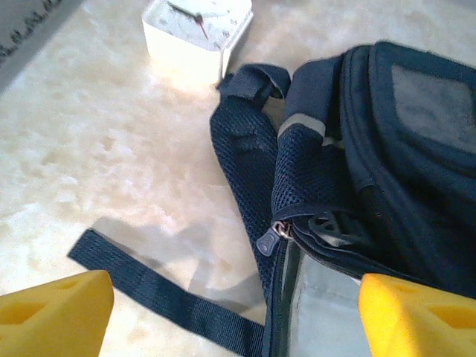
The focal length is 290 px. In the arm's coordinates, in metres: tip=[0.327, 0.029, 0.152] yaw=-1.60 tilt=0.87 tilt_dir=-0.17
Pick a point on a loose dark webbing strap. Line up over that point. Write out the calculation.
Loose dark webbing strap: at (156, 295)
Going straight down, the gripper lands at: (205, 298)
Gap right in the image ≈ -0.036 m
Gap up in the image ≈ 0.002 m
Image right, in the arm's axes = (cos(yaw), sin(yaw)) = (cos(-1.60), sin(-1.60)) = (-0.029, -1.000)
Image up, in the arm's axes = (-sin(yaw), cos(yaw)) = (1.000, -0.029)
Move = gap right × image right + gap up × image up = -0.036 × (-0.029, -1.000) + 0.002 × (1.000, -0.029) = (0.003, 0.036) m
Goal = tip + move = (0.327, 0.029) + (0.003, 0.036) = (0.330, 0.065) m
Length of the move = √(0.003² + 0.036²) = 0.036 m
Already lined up (within 0.02 m)? 0.036 ≥ 0.02, so no
